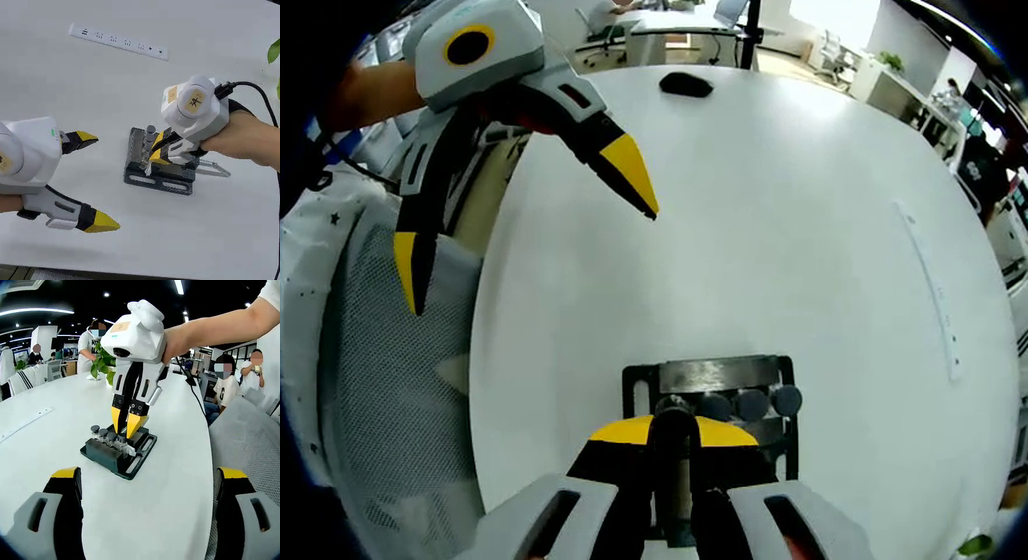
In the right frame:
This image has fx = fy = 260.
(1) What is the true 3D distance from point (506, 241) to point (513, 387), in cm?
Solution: 15.9
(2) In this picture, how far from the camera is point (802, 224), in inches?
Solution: 9.8
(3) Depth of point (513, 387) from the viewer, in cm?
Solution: 19.3
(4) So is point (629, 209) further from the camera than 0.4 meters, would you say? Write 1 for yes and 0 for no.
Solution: 0
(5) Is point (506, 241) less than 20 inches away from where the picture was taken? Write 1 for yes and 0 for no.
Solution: 1
